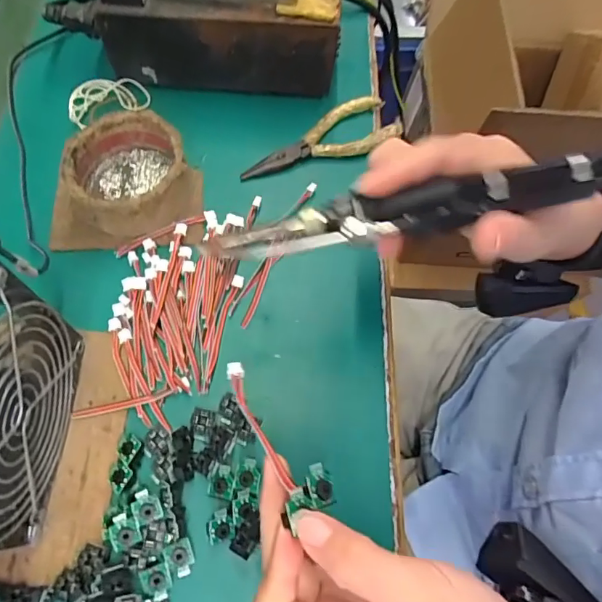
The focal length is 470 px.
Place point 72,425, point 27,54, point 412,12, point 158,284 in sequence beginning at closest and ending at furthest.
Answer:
point 72,425 < point 158,284 < point 27,54 < point 412,12

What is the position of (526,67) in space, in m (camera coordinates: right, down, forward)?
(0.354, -0.377, 0.787)

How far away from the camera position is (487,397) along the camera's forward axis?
45.0cm

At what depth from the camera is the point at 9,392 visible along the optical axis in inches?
8.33

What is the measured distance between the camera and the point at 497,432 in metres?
0.414

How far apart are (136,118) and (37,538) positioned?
27.6cm

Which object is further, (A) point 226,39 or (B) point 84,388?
(A) point 226,39

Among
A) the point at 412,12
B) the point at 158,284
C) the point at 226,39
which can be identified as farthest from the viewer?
the point at 412,12

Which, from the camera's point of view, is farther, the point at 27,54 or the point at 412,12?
the point at 412,12

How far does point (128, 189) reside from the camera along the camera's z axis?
341 millimetres

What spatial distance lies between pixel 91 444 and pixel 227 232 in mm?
164

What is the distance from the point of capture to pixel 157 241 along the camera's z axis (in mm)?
330

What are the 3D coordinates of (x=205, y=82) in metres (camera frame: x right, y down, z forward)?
(-0.080, -0.180, 0.377)

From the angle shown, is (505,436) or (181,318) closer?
(181,318)

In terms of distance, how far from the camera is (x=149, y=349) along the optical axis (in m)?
0.298

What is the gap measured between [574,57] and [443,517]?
2.356ft

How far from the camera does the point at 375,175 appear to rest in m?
0.214

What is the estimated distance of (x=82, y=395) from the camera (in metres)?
0.285

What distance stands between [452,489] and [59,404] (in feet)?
1.119

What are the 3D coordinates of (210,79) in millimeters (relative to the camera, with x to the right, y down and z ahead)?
(-76, -181, 374)

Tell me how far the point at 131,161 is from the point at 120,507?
0.801 ft

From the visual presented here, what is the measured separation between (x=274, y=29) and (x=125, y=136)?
0.439ft

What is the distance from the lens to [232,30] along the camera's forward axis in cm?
33.4
